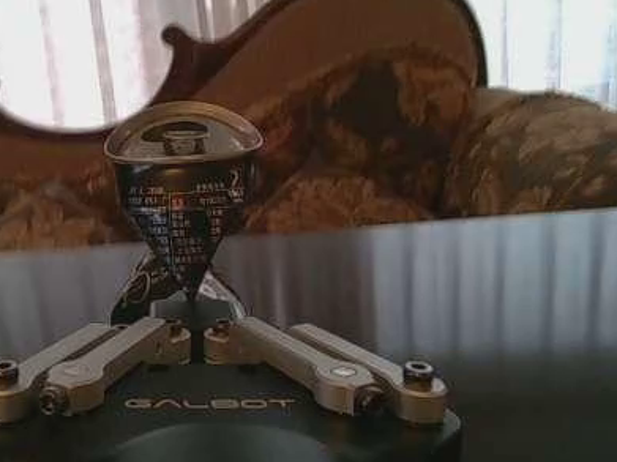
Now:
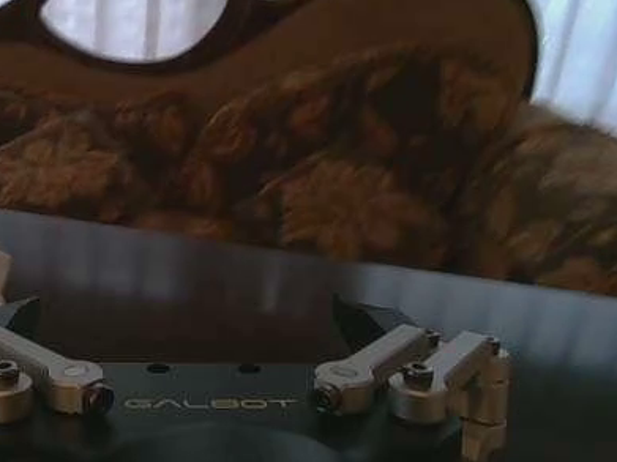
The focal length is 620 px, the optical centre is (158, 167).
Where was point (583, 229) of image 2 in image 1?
[572, 185]
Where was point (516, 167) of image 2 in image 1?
[491, 147]
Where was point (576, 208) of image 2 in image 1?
[560, 167]
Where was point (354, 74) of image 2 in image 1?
[311, 93]
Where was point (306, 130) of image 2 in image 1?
[278, 156]
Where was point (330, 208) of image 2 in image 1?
[319, 226]
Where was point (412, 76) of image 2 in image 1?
[368, 82]
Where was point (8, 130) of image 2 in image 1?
out of view
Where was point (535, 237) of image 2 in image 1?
[528, 206]
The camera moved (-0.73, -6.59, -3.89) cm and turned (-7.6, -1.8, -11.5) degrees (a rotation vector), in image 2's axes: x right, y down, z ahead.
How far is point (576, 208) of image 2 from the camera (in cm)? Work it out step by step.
Same point in image 1: (560, 167)
Lens distortion: small
With the camera's turn undone = (560, 167) rotated by (7.6, 1.8, 11.5) degrees = (588, 168)
Disparity in y = 168 - 208 = -40 px
Pixels from centre = 168 - 167 = 1 px
Depth = (focal length * move down - pixels from centre * move ahead) / disparity = (620 * (-6.59) - 1 * (-3.89)) / (-40) = (-4085.8 - (-3.89)) / (-40) = -4081.91 / (-40) = 102.0 cm
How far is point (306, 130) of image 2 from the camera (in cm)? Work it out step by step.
Same point in image 1: (278, 156)
Lens distortion: small
With the camera's turn undone = (278, 156) rotated by (7.6, 1.8, 11.5) degrees = (307, 100)
Disparity in y = 100 - 130 = -30 px
Pixels from centre = 100 - 167 = -67 px
Depth = (focal length * move down - pixels from centre * move ahead) / disparity = (620 * (-6.59) - (-67) * (-3.89)) / (-30) = (-4085.8 - 260.63) / (-30) = -4346.43 / (-30) = 144.9 cm
